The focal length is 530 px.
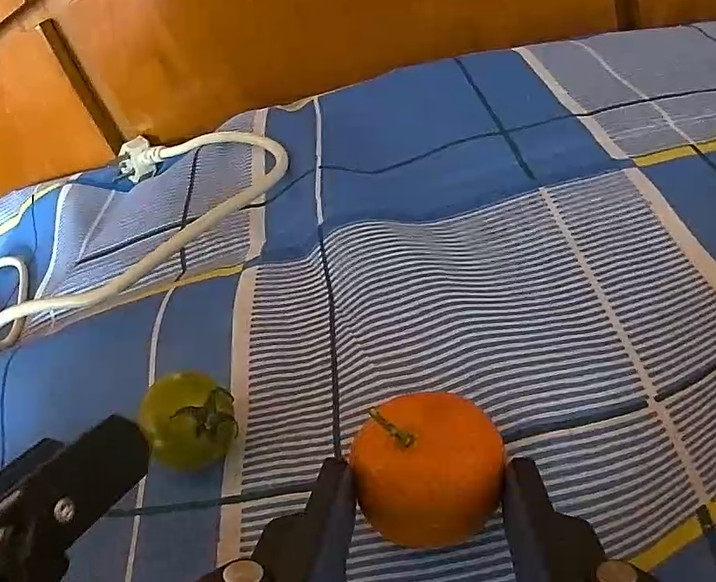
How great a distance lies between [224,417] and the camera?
0.161 metres

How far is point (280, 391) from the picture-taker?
180mm

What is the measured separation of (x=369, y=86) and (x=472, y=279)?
18.8cm

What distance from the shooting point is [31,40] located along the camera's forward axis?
0.309m

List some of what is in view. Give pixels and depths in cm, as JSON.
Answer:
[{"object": "soft bedspread", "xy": [699, 263], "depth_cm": 15.5}, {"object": "orange fruit", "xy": [427, 480], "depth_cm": 10.3}]

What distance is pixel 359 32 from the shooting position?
1.087ft

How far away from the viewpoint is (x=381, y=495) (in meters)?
0.107

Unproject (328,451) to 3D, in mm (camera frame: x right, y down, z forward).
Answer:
(-10, 49, 158)

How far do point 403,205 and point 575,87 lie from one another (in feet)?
0.414

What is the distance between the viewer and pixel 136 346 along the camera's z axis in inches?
8.56

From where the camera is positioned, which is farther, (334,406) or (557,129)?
(557,129)

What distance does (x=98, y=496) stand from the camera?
0.371 feet

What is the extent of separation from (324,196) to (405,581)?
170 millimetres

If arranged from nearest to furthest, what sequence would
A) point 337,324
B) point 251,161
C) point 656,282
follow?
point 656,282
point 337,324
point 251,161

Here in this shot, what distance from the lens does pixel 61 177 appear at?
38.3 cm

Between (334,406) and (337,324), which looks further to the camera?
(337,324)

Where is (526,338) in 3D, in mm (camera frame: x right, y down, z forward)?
(53, 15, 160)

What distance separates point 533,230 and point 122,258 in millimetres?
212
